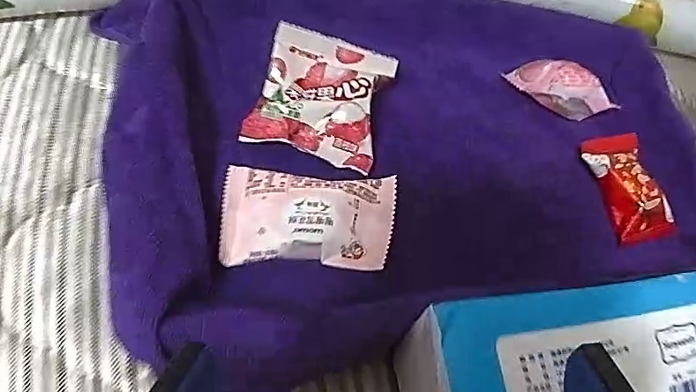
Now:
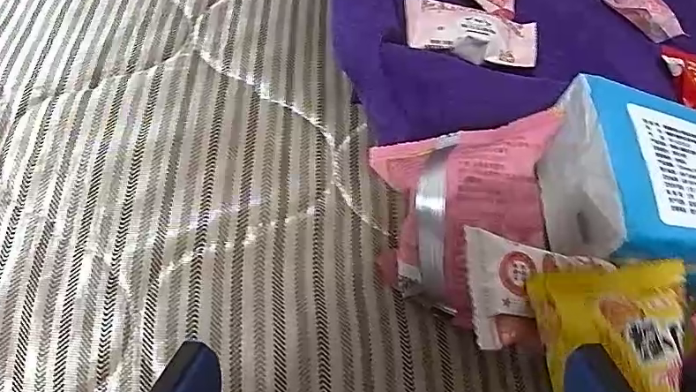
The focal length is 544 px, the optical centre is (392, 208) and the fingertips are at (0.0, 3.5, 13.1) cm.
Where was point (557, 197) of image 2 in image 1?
out of view
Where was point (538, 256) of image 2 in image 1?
out of view
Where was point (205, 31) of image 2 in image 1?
[4, 281]
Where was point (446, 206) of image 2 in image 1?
out of view
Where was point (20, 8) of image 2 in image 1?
out of view
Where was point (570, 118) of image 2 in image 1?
[421, 367]
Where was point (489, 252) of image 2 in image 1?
out of view
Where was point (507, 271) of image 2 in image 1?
out of view
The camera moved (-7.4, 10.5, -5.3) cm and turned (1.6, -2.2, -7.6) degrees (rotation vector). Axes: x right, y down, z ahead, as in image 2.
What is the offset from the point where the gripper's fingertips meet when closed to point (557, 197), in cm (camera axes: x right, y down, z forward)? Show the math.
In image 1: out of view, so can't triangulate
Depth: about 25.2 cm
Right of the camera: about 7.9 cm
Down from the camera: about -0.5 cm
Offset = (right, down, depth) - fingertips = (7.9, -0.5, 25.2) - (0.0, 3.5, 13.1) = (7.9, -4.0, 12.1) cm
Between the fingers? no
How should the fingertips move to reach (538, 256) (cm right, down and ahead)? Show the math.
In image 1: out of view, so can't triangulate
Depth: about 17.5 cm
Right of the camera = (x - centre x) * depth / focal length = (538 - 392) * 17.5 / 544 = 4.7 cm
Down from the camera = (y - centre y) * depth / focal length = (256 - 208) * 17.5 / 544 = 1.5 cm
Offset = (right, down, depth) - fingertips = (4.7, 1.5, 17.5) - (0.0, 3.5, 13.1) = (4.7, -2.0, 4.4) cm
Between the fingers? no
